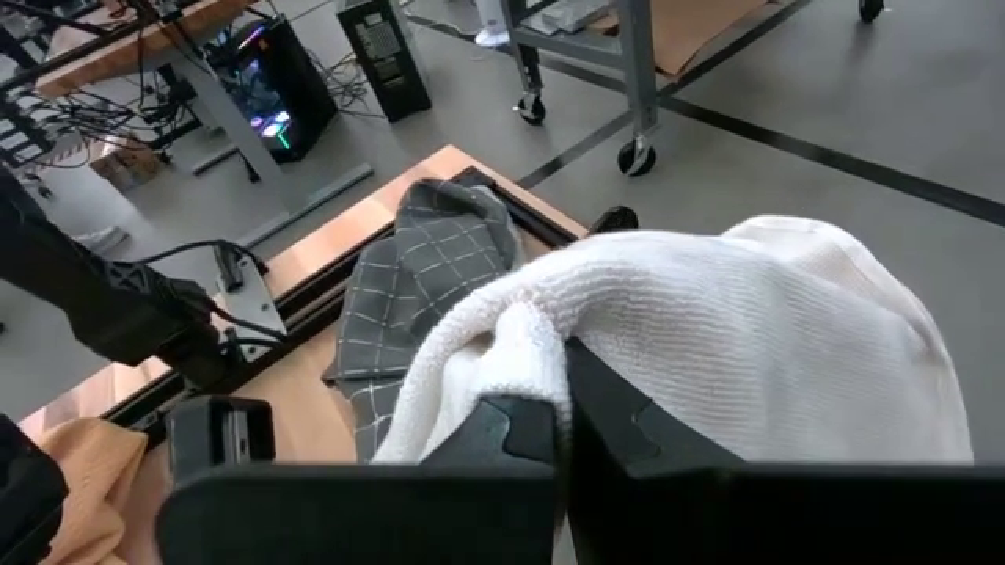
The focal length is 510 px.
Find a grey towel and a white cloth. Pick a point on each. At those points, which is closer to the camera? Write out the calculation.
Grey towel: pixel (451, 248), depth: about 49.0 cm
White cloth: pixel (756, 322), depth: about 13.5 cm
Compare the depths: 13.5 < 49.0
Answer: white cloth
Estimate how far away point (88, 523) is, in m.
0.414
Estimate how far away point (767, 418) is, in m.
0.131
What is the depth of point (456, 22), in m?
3.178
